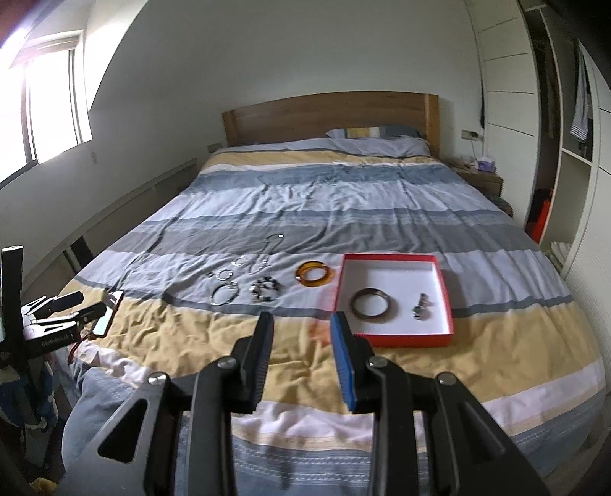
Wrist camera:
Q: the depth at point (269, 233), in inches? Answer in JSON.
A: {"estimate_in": 27.7}
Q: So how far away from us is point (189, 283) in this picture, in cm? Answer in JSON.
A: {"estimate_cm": 54.2}
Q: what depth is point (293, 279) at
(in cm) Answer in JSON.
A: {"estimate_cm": 52.0}
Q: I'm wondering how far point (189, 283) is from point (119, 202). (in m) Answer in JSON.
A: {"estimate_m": 1.388}
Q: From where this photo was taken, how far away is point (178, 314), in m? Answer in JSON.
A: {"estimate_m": 0.454}
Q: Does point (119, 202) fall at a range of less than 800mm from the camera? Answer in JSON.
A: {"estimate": false}
